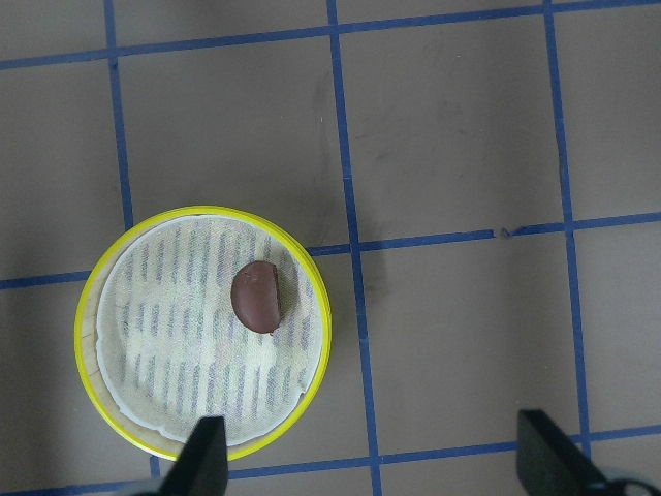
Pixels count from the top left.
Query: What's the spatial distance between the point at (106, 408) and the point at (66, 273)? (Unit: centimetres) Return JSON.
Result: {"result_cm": 18.3}
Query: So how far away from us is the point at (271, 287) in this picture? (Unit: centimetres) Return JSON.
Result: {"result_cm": 42.4}
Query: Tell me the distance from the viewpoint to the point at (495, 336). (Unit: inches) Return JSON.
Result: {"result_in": 21.0}
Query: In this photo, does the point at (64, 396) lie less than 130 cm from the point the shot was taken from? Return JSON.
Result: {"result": true}
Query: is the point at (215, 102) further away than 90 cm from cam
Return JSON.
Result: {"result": false}
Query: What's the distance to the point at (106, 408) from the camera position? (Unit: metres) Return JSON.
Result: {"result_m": 0.419}
